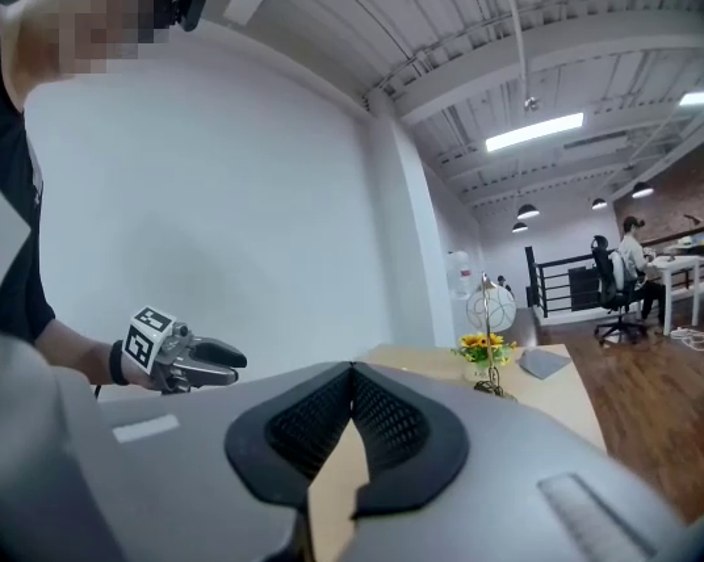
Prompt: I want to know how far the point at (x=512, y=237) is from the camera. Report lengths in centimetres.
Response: 439.4

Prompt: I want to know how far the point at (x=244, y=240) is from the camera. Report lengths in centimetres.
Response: 71.7

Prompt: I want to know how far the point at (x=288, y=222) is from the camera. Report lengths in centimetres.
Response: 87.4

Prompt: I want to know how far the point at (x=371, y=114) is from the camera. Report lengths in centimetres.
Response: 138.3

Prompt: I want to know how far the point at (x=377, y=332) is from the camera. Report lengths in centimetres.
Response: 125.6

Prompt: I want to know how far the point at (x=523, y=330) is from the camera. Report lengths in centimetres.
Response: 251.3

